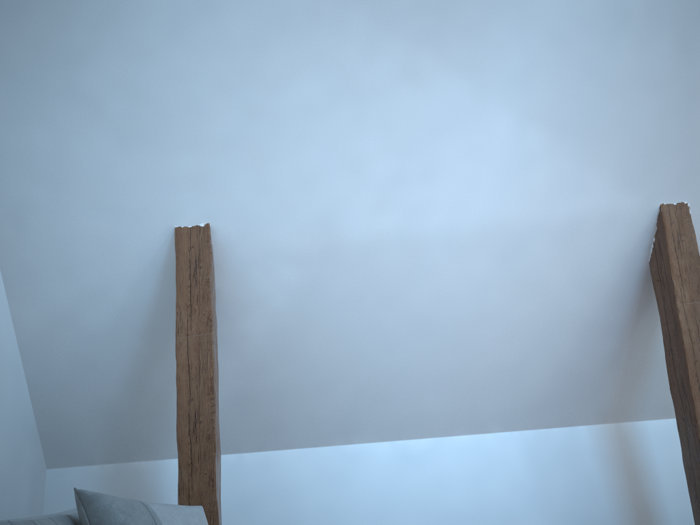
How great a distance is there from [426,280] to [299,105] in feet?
3.24

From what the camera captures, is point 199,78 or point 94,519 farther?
point 199,78

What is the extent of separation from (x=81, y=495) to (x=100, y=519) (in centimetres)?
9

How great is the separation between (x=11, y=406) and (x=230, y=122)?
1.56 m

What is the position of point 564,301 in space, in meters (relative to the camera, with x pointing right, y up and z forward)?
(1.05, -0.19, 2.96)

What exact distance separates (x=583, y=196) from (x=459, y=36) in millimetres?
931

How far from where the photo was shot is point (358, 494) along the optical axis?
304cm

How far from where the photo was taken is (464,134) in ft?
8.60

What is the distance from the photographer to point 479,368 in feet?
9.99

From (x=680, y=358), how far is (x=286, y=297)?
181 cm

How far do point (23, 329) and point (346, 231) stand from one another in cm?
151

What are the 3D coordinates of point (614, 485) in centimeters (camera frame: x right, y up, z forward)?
(137, -115, 314)

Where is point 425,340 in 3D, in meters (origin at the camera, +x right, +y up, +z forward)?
(0.37, -0.38, 2.95)

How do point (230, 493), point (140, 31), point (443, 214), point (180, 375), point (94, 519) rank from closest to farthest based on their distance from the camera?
point (94, 519)
point (140, 31)
point (180, 375)
point (443, 214)
point (230, 493)

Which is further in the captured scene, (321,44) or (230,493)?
(230,493)

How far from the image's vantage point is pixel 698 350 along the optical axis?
271cm

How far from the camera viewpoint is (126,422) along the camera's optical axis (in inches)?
116

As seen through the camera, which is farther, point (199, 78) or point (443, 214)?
point (443, 214)

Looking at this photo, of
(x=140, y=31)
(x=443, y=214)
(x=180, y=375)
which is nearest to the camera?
(x=140, y=31)

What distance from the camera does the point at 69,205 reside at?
2.55m

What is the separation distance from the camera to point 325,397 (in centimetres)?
301

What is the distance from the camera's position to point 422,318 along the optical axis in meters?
2.91

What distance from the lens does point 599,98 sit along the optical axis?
8.63ft
